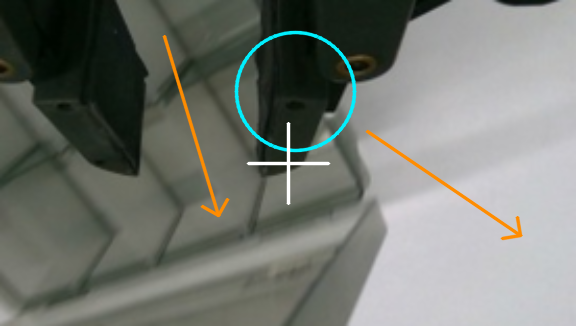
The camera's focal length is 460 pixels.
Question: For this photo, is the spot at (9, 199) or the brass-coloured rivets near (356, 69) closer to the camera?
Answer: The brass-coloured rivets near (356, 69) are nearer the lens.

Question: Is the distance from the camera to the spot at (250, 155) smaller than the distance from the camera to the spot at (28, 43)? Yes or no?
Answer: No.

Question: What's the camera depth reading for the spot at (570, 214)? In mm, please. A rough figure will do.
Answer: 212mm, roughly.

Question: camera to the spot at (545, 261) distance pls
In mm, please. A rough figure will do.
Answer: Roughly 226mm.

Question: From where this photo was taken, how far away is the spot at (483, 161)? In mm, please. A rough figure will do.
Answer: I'd estimate 203mm.

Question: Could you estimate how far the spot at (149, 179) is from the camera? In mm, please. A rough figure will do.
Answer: About 219mm.

